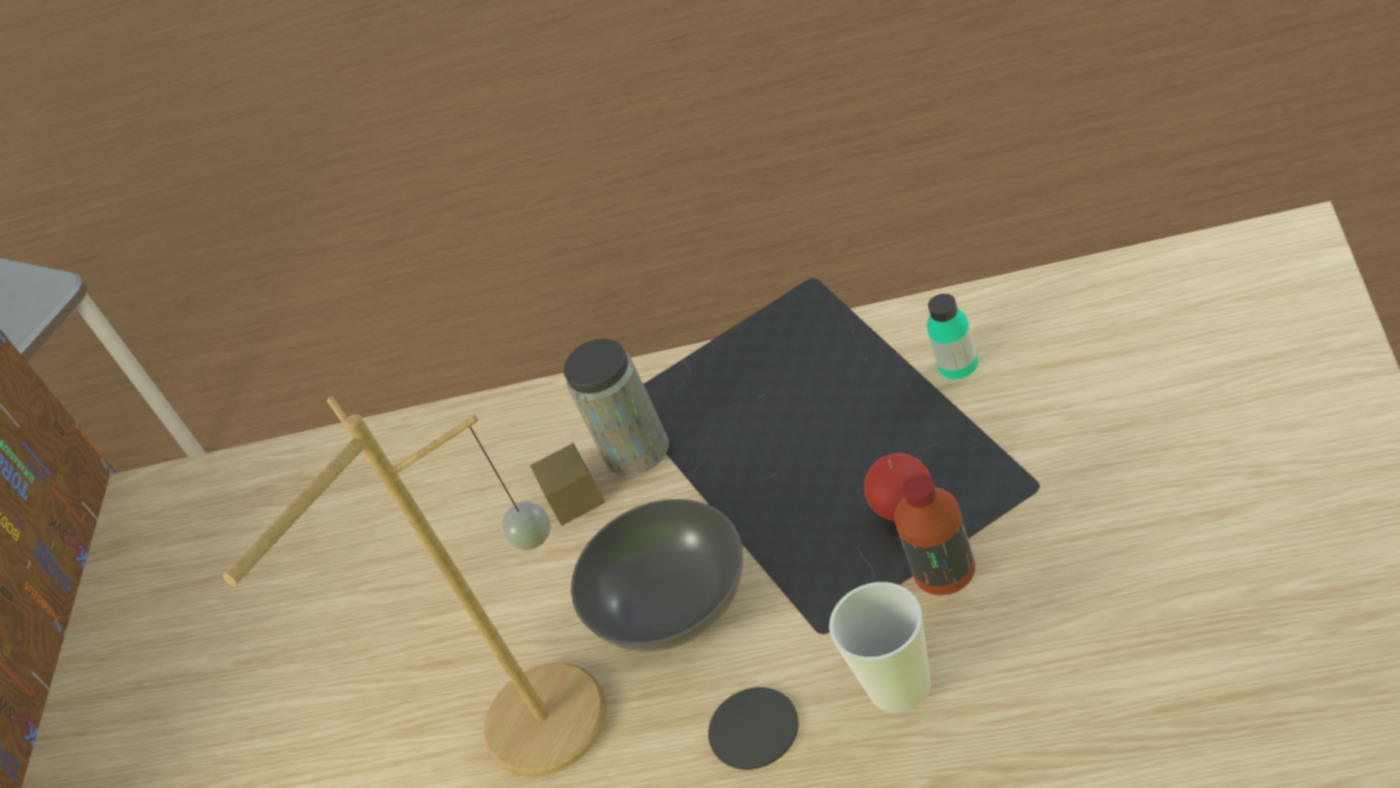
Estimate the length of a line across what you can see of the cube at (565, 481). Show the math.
Physical size ≈ 7.4 cm
Endpoints: (551, 454), (582, 514)
Size in pixels = sqrt((582 - 551)^2 + (514 - 454)^2) = 68 px
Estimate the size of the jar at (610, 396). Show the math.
Physical size ≈ 16.1 cm
Endpoints: (584, 343), (647, 470)
Size in pixels = sqrt((647 - 584)^2 + (470 - 343)^2) = 142 px
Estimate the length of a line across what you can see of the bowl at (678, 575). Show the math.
Physical size ≈ 17.4 cm
Endpoints: (572, 575), (741, 575)
Size in pixels = 741 - 572 = 169 px
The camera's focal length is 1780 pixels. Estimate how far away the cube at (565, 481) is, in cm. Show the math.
Distance from the camera = focal length * physical size / size in pixels = 1780 * 7.4 / 68 = 193.7 cm
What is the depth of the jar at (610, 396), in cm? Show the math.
Distance from the camera = focal length * physical size / size in pixels = 1780 * 16.1 / 142 = 201.8 cm
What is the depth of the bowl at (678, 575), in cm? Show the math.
Distance from the camera = focal length * physical size / size in pixels = 1780 * 17.4 / 169 = 183.3 cm
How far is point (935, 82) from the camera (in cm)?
333.3
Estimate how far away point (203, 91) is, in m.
4.088
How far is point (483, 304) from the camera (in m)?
3.277
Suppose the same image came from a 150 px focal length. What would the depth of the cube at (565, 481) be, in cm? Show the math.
Distance from the camera = focal length * physical size / size in pixels = 150 * 7.4 / 68 = 16.3 cm
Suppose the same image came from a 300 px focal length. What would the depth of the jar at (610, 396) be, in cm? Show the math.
Distance from the camera = focal length * physical size / size in pixels = 300 * 16.1 / 142 = 34.0 cm
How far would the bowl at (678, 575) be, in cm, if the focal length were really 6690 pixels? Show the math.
Distance from the camera = focal length * physical size / size in pixels = 6690 * 17.4 / 169 = 688.8 cm
